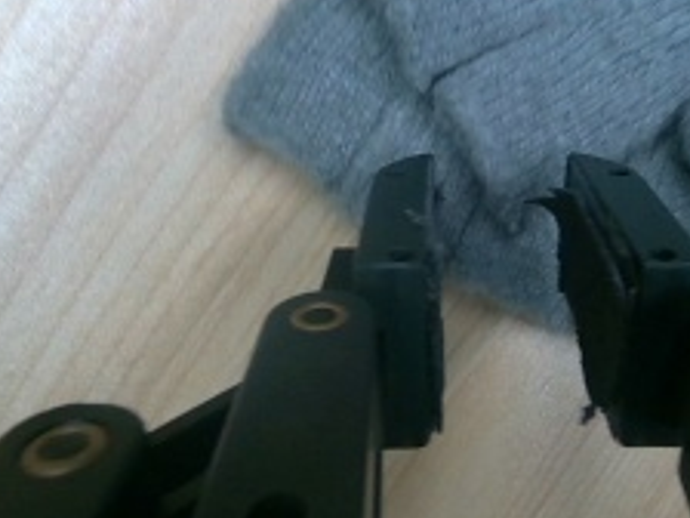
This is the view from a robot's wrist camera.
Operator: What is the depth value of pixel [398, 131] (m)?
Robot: 0.101
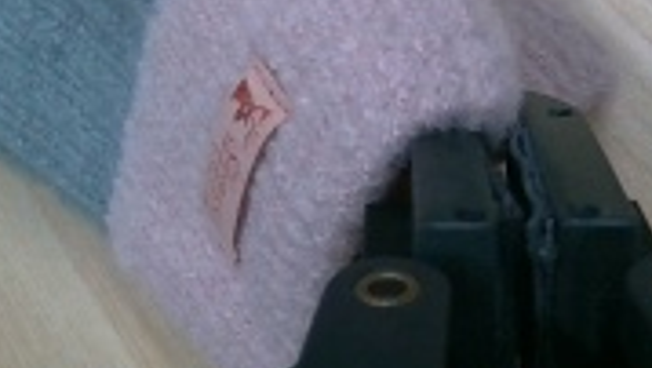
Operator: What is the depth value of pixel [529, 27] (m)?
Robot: 0.165
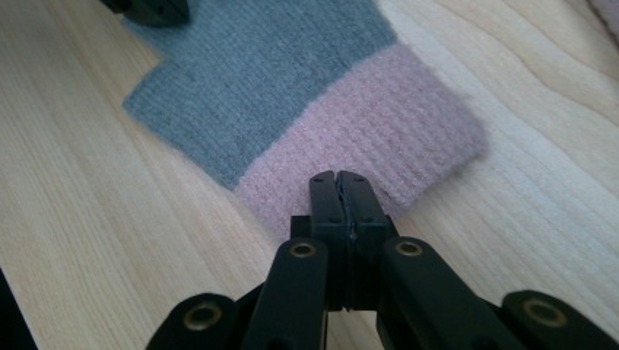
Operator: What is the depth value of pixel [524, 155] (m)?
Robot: 0.114
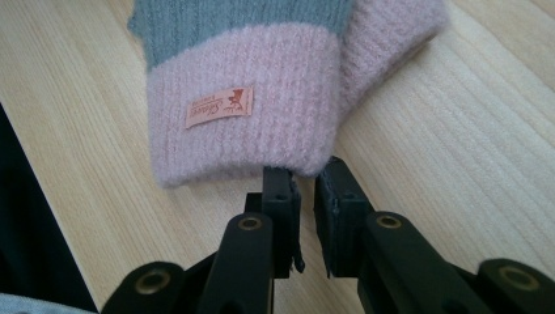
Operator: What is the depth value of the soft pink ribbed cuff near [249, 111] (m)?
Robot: 0.106
